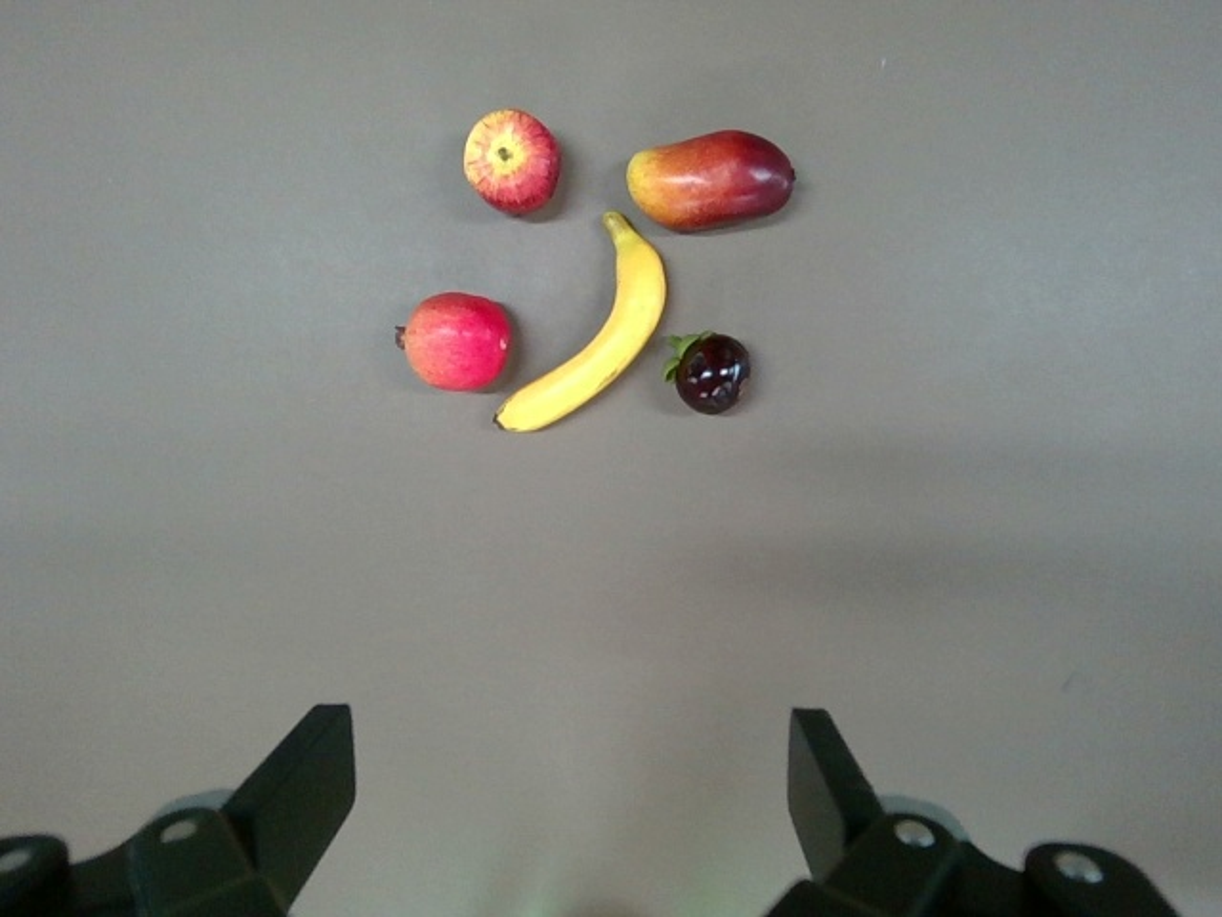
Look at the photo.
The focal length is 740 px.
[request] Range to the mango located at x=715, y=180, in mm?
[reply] Around 527 millimeters.
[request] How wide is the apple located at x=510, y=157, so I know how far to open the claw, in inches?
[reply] I'd say 3 inches.
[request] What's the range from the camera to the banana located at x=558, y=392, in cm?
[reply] 58 centimeters or so.
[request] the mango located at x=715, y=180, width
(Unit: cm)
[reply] I'd say 6 centimeters.
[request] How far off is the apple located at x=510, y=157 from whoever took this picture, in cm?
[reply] Looks like 53 centimeters.
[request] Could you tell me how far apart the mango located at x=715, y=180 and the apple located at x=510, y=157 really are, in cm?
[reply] Just about 15 centimeters.
